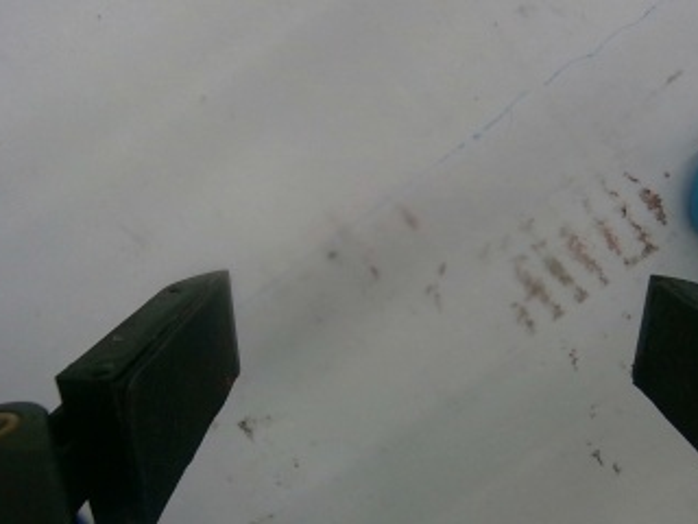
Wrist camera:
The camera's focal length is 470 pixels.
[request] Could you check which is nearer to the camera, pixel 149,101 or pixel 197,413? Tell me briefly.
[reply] Should be pixel 197,413.
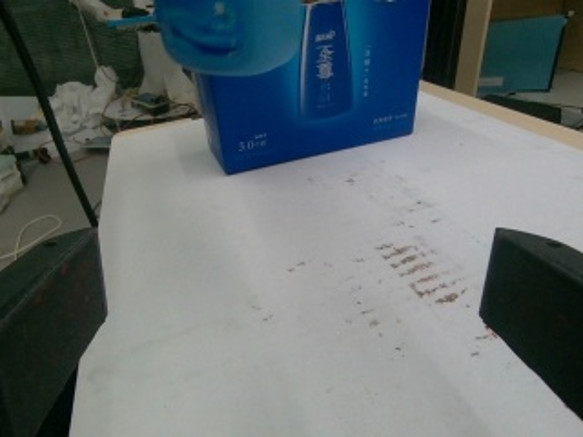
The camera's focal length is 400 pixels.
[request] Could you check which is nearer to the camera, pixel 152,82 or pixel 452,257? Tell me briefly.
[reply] Should be pixel 452,257.
